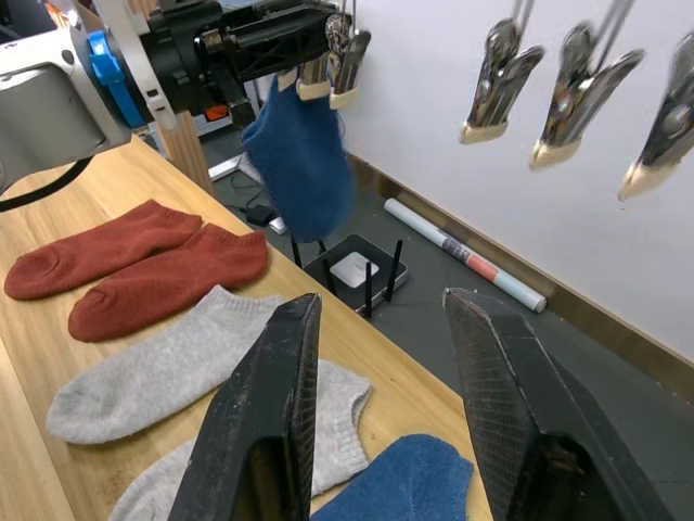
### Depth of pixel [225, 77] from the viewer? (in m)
0.22 m

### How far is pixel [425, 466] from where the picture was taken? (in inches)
11 in

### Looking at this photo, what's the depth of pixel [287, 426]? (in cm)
6 cm

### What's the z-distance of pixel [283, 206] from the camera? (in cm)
36 cm

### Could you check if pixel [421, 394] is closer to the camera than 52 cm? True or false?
true

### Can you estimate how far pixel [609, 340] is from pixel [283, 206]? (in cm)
98 cm

